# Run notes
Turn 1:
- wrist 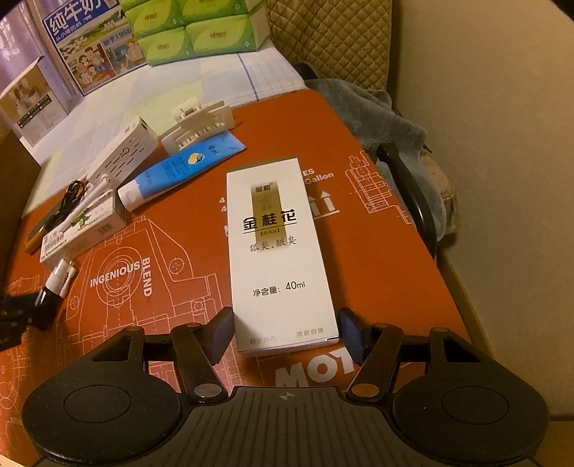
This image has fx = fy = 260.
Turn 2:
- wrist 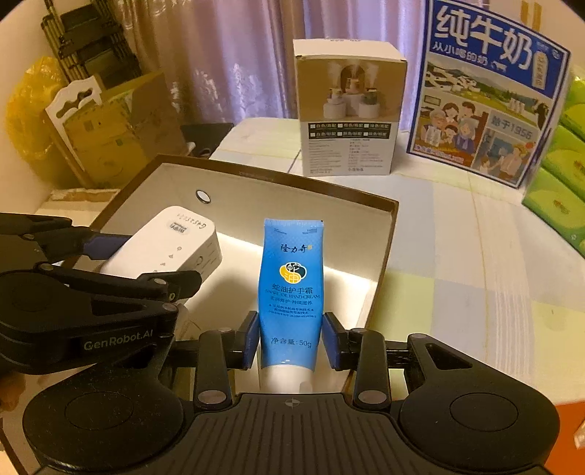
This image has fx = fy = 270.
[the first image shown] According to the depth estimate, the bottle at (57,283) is 21 cm from the camera.
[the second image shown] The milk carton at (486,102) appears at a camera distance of 28 cm.
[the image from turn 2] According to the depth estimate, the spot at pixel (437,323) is 25 cm from the camera.
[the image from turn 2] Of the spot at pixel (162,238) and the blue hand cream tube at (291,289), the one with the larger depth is the spot at pixel (162,238).
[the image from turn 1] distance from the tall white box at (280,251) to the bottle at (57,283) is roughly 25 cm
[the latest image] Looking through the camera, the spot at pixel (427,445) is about 4 cm away.
